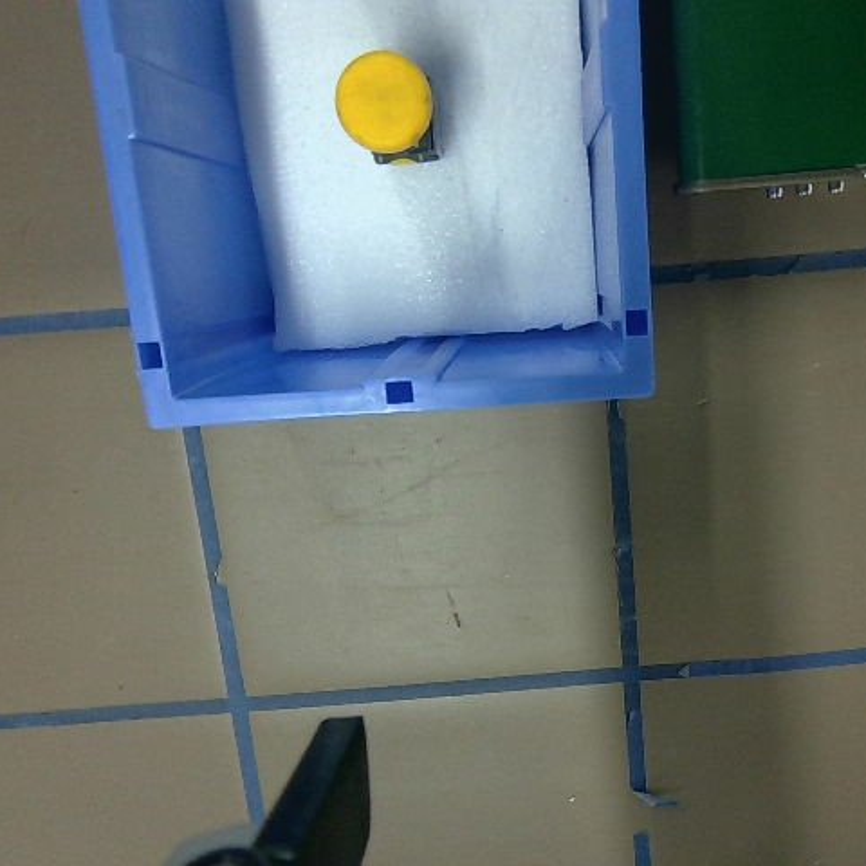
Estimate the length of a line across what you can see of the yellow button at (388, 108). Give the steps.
Actual span: about 3.9 cm
Opposite edges: (338, 115), (434, 102)
Apparent span = sqrt((434 - 338)^2 + (115 - 102)^2) = 97 px
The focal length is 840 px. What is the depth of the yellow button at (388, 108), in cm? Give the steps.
Depth = focal length * actual span / apparent span = 840 * 3.9 / 97 = 33.8 cm
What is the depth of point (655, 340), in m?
0.47
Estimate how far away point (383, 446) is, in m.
0.47
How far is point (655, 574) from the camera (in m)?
0.50
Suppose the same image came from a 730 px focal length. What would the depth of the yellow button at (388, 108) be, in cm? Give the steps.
Depth = focal length * actual span / apparent span = 730 * 3.9 / 97 = 29.4 cm
